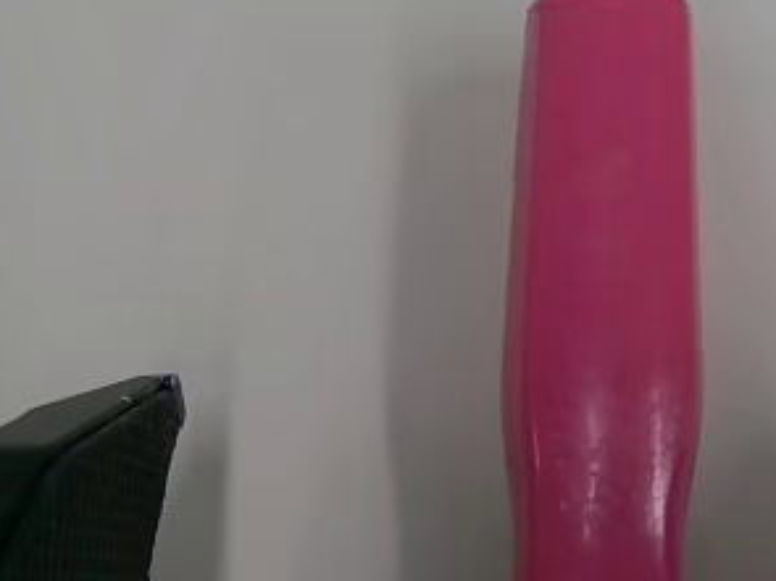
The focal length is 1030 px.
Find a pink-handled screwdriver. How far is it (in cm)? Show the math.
Location: (603, 358)
Edges: (505, 450), (695, 451)
Apparent size = sqrt((695 - 505)**2 + (451 - 450)**2) = 190 px
Real size ~ 1.8 cm
Distance from the camera = focal length * real size / apparent size = 1030 * 1.8 / 190 = 9.8 cm
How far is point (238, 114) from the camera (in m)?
0.133
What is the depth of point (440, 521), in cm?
10.6
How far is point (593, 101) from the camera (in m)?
0.108
